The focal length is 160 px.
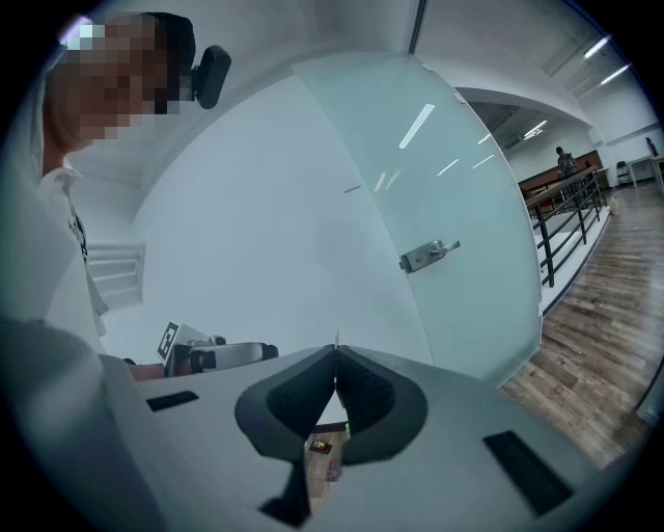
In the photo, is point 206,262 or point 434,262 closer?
point 434,262

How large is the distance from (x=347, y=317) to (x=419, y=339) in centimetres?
35.3

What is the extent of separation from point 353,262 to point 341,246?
84mm

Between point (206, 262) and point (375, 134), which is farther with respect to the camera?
point (206, 262)

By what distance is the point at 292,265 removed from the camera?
69.6 cm

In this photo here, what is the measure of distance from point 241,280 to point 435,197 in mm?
964

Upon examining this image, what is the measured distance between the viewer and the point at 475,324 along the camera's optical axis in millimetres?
552

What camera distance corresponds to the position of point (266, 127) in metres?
0.719

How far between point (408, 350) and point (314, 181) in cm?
90.2

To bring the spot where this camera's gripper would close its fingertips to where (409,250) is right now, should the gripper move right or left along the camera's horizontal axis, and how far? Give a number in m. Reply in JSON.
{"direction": "right", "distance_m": 0.285}

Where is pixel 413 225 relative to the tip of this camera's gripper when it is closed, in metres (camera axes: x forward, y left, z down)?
(0.437, -0.304, -0.205)

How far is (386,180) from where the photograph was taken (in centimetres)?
54.9

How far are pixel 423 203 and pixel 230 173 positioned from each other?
3.373ft

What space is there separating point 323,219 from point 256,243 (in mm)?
346

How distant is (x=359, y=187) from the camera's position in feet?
2.201

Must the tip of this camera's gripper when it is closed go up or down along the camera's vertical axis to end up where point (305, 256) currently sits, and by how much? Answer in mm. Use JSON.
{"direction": "up", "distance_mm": 99}

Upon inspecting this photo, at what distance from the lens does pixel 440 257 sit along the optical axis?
52.2cm

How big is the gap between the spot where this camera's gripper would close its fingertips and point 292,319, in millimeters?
644

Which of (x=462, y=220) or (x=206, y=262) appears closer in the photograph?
(x=462, y=220)

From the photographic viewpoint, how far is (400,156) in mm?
544

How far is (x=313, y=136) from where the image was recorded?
27.21 inches

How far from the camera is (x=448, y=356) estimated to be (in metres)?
0.568

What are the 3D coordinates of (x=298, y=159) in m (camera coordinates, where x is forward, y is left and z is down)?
(0.700, 0.185, -0.547)

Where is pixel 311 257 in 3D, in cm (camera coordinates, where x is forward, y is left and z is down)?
(68.7, 10.1, -4.1)

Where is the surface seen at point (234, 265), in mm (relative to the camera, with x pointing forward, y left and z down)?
(731, 515, -5)
